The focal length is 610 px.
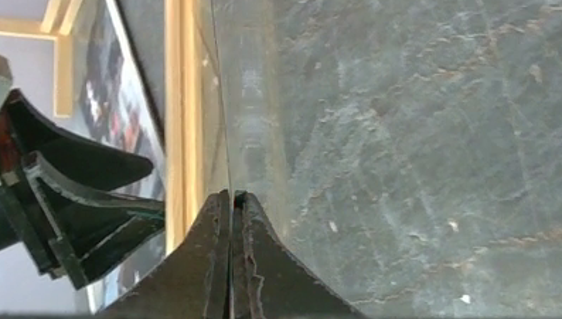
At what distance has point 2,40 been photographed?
88.6 centimetres

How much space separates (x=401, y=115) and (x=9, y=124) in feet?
0.865

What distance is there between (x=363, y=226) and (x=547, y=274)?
8.6 centimetres

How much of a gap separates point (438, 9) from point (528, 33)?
4.1 cm

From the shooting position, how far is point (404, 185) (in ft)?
0.766

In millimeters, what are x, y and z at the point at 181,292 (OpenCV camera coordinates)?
(-14, 18, 85)

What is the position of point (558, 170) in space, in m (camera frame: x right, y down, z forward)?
(0.078, 0.003, 0.177)

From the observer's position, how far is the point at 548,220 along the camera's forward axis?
0.180 meters

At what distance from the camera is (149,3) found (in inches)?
21.14

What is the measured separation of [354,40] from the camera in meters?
0.263

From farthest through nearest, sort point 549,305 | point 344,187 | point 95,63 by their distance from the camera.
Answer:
point 95,63 → point 344,187 → point 549,305

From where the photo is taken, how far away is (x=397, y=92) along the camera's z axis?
9.40 inches

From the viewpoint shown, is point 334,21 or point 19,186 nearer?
point 334,21

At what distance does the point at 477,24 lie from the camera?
0.203m

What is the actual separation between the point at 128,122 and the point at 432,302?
413 mm

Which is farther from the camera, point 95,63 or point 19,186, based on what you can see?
point 95,63

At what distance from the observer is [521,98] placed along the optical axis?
0.189 metres

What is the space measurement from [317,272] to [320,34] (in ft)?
0.361

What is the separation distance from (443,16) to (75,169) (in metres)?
0.311

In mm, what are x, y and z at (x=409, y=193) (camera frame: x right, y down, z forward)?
(47, 12, 232)

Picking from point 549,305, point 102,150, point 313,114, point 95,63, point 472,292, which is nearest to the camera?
point 549,305

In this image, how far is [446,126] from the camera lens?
21.6 centimetres
